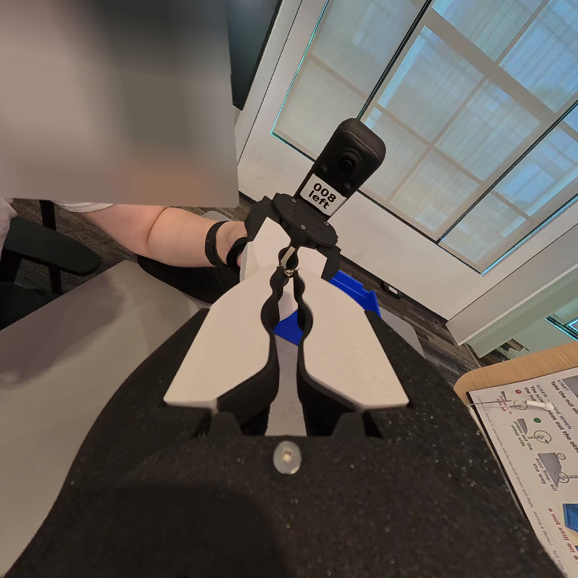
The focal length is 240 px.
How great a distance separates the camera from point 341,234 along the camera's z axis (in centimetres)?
294.9

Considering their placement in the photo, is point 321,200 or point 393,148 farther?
point 393,148

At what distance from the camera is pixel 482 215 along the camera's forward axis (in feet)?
8.801

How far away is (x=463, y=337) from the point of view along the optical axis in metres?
3.026

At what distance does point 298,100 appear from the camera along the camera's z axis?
239.8cm

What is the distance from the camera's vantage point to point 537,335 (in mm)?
3200

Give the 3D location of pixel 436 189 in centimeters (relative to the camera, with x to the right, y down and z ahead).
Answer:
(159.6, -108.1, 262.6)

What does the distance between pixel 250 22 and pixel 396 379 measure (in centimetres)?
172.1

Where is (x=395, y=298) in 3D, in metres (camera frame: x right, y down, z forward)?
(1.359, 0.121, 3.087)

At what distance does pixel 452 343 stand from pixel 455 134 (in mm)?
2305

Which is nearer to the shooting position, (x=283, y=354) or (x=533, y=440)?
(x=533, y=440)

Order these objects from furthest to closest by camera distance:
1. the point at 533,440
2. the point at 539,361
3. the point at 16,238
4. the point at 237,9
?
1. the point at 237,9
2. the point at 16,238
3. the point at 539,361
4. the point at 533,440

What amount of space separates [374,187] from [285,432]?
2.874 meters

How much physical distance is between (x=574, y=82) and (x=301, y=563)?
143.08 inches

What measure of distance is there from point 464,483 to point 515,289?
368.3cm

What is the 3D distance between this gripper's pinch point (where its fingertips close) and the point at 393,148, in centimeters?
295.8

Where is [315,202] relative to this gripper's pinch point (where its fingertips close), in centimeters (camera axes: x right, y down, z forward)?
(2.7, -7.7, 10.3)

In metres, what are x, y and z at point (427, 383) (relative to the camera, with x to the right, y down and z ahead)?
(0.038, 0.026, 0.068)

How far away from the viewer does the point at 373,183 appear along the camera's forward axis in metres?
2.683

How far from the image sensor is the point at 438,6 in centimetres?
196.3

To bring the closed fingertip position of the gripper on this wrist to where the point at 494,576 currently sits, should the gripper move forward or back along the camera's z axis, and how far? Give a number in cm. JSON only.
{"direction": "back", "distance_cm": 10.7}

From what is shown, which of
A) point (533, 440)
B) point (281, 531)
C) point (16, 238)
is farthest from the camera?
point (16, 238)

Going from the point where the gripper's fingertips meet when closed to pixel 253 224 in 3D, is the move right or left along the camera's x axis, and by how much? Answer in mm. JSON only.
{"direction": "left", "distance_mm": 26}

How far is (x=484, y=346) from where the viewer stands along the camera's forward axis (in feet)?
10.034

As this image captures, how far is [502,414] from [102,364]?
1.737ft

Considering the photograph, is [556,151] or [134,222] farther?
[556,151]

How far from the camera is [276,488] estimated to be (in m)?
0.044
